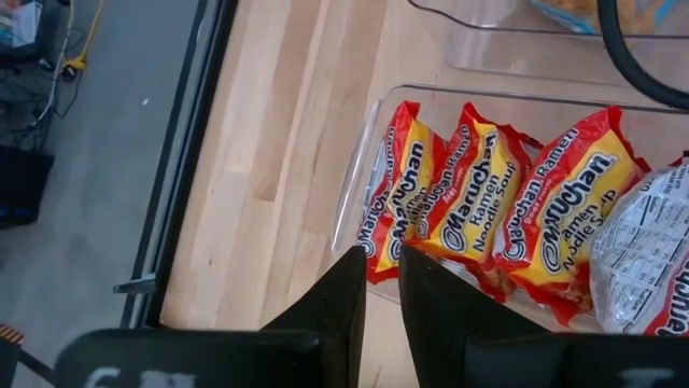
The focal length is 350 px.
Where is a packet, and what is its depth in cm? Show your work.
Location: (587, 167)
Edges: (533, 298), (612, 106)
Size in the image = sqrt((612 - 533)**2 + (298 - 106)**2) = 208 px
Real size ~ 12.6 cm
Distance = focal length * real size / size in the image = 350 * 12.6 / 208 = 21.2 cm
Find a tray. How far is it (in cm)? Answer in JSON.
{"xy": [539, 114], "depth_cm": 31.5}
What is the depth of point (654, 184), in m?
0.199
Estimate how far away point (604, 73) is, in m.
0.298
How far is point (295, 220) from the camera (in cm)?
40.7
